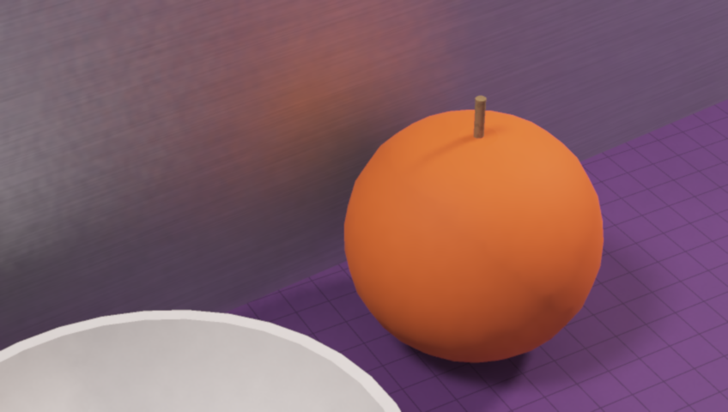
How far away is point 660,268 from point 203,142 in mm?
131

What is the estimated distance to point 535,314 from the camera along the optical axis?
324mm

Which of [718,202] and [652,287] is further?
[718,202]

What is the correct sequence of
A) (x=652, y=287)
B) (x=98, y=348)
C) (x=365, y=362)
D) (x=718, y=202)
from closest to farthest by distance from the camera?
(x=98, y=348), (x=365, y=362), (x=652, y=287), (x=718, y=202)

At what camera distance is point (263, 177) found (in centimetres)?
35.2

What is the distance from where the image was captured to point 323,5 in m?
0.336

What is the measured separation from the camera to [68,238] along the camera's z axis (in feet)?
1.069

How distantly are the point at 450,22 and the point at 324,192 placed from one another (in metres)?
0.054

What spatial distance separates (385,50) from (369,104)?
0.59 inches

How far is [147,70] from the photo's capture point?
0.315m

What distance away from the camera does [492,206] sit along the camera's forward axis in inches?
12.47

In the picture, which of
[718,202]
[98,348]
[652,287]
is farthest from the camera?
[718,202]

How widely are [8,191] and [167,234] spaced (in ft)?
0.151

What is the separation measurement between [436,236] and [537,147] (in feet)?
0.112

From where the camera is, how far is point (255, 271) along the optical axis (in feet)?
1.203

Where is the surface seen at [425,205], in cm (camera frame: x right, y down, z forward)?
(1.4, 0.0, 32.0)

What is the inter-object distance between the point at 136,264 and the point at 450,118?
83 millimetres

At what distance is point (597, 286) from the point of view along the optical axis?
14.83 inches

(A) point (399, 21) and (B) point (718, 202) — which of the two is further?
(B) point (718, 202)

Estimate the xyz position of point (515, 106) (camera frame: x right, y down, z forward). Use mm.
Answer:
(42, -28, 394)

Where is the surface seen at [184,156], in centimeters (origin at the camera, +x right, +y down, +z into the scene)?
(-4.2, -1.2, 33.4)

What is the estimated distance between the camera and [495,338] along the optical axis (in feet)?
1.071
